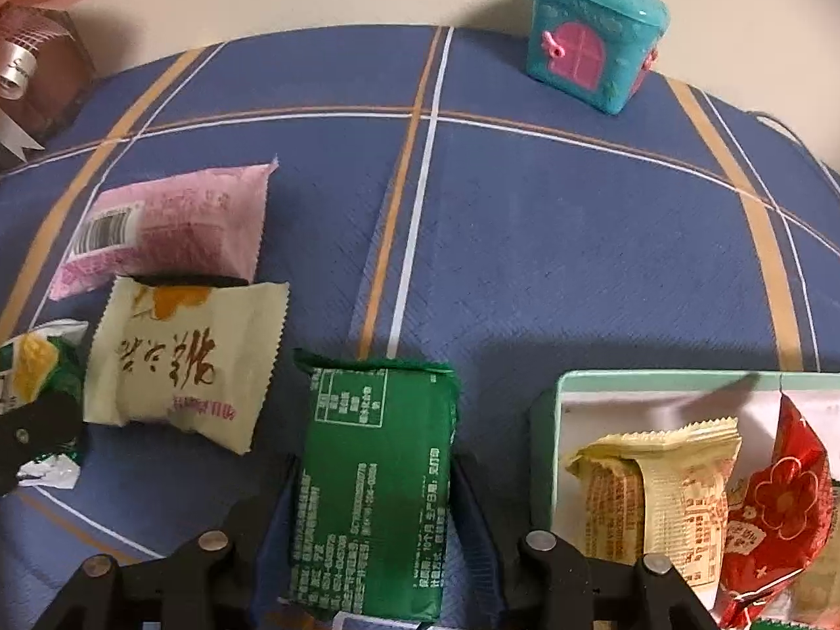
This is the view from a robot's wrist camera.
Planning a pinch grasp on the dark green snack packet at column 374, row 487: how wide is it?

It's about 0.04 meters across.

